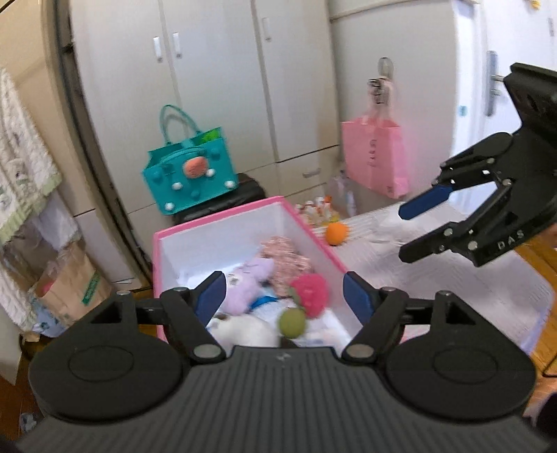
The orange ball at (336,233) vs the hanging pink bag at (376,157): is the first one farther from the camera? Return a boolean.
false
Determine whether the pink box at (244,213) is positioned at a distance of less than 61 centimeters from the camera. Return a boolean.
true
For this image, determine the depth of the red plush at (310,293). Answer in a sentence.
From the viewpoint of this photo, the red plush at (310,293) is 32.4 centimeters away.
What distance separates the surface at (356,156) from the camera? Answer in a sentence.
The range from the camera to the surface at (356,156) is 102.3 centimeters.
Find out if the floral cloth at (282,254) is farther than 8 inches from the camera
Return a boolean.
true
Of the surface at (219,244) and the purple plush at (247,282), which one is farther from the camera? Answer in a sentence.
Seen from the camera, of the purple plush at (247,282) and the surface at (219,244) the further one is the surface at (219,244).
